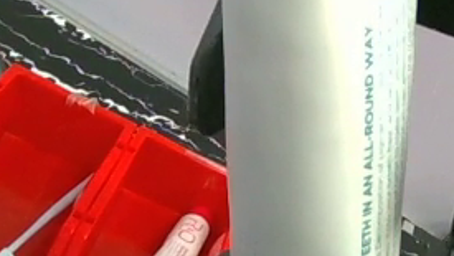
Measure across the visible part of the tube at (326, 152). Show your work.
Physical size ≈ 2.6 cm
Edge pixels: (229, 151), (405, 153)
Size in pixels = sqrt((405 - 229)^2 + (153 - 151)^2) = 176 px
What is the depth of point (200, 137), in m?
0.735
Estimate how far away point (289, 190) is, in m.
0.092
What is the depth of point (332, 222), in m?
0.094
